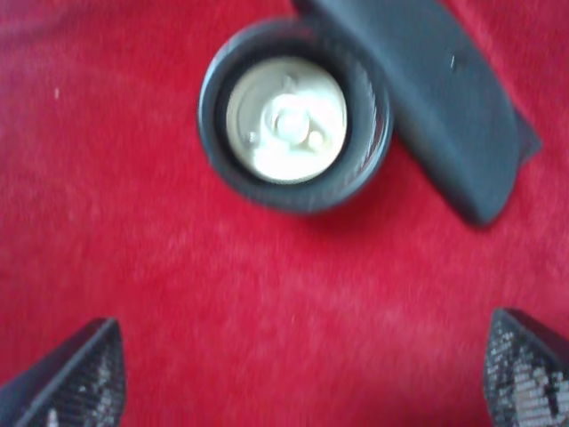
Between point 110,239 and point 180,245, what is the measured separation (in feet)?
0.142

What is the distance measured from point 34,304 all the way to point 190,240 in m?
0.105

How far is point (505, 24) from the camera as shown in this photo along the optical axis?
0.349 meters

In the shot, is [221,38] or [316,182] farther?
[221,38]

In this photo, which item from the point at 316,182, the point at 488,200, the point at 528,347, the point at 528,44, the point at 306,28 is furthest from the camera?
the point at 528,44

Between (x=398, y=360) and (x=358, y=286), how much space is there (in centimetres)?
6.0

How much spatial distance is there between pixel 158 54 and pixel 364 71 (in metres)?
0.137

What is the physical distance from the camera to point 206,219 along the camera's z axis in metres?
0.346

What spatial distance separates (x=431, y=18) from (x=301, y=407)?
261 millimetres

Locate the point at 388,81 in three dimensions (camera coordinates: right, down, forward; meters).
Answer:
(0.058, -0.076, 0.308)

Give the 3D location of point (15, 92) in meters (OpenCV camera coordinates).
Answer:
(-0.160, -0.072, 0.324)

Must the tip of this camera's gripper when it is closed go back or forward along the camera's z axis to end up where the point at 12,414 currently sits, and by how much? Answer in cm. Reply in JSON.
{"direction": "back", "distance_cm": 3.9}

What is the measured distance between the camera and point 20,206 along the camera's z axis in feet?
1.095

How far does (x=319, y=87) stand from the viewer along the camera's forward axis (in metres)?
0.298

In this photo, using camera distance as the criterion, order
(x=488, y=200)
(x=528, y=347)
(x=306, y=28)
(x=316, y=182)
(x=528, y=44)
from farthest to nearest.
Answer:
1. (x=528, y=44)
2. (x=488, y=200)
3. (x=316, y=182)
4. (x=306, y=28)
5. (x=528, y=347)

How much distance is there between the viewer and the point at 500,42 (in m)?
0.351

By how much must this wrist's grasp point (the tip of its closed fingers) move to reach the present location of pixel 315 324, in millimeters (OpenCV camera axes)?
(17, 44, 243)

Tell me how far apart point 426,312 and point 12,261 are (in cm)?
26.9

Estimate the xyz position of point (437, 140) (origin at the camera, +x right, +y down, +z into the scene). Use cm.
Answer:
(8.8, -4.3, 31.5)

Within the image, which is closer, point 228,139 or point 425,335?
point 228,139

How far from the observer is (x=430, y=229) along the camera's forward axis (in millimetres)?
362

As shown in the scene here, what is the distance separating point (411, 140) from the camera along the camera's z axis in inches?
12.90

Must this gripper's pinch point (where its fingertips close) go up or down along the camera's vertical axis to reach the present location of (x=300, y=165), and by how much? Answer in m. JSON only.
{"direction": "up", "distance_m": 0.058}

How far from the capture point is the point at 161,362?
35.7 cm

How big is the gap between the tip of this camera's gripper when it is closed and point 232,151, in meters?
0.171

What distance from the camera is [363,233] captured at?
0.358m

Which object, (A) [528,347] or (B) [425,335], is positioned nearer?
(A) [528,347]
